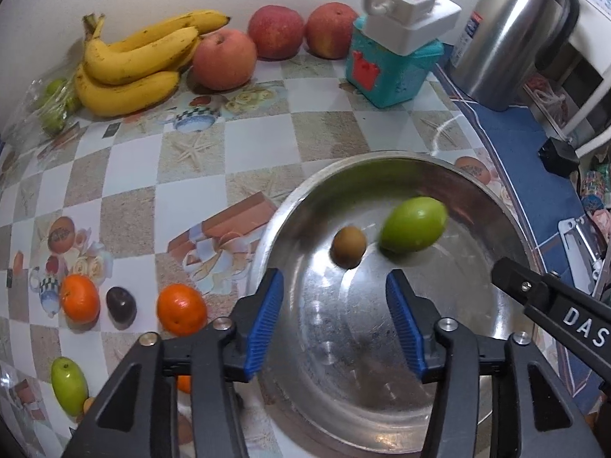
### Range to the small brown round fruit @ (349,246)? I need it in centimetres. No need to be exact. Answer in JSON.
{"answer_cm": 18}

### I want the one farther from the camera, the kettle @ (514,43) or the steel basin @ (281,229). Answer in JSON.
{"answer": "kettle"}

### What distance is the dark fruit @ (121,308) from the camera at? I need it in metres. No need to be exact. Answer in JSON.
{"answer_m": 0.13}

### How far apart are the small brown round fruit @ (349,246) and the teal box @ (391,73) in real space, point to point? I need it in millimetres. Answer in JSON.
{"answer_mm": 170}

